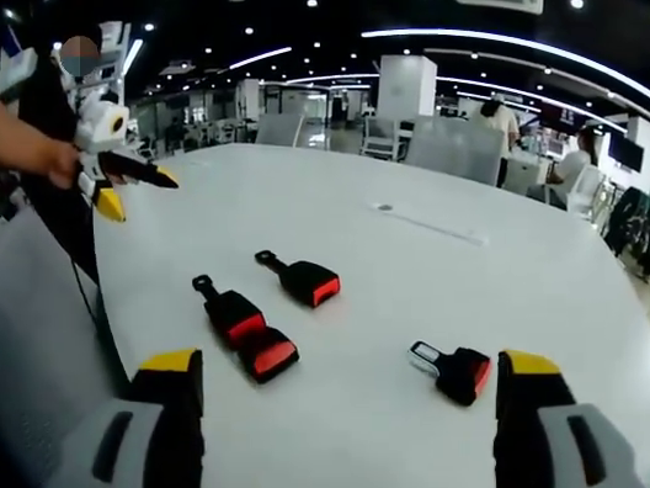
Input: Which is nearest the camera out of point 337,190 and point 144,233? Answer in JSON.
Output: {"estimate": "point 144,233"}
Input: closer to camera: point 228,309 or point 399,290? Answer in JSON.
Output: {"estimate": "point 228,309"}
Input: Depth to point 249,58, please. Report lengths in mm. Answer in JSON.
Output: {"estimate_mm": 4856}
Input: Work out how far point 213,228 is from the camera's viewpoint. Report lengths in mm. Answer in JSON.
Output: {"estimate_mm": 508}
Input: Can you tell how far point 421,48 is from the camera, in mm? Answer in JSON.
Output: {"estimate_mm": 4067}
